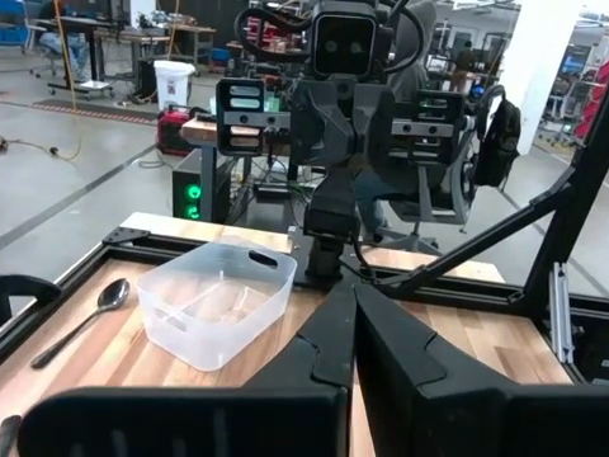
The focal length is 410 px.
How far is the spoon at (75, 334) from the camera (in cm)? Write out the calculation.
Actual span ≈ 16.2 cm
Opposite edges: (43, 367), (127, 283)
Span in the image = √((127 - 43)² + (367 - 283)²) = 119 px
Depth = focal length · actual span / span in the image = 410 · 16.2 / 119 = 55.8 cm
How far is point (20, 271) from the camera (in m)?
2.082
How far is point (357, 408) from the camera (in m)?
0.482
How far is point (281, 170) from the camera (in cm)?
292.8
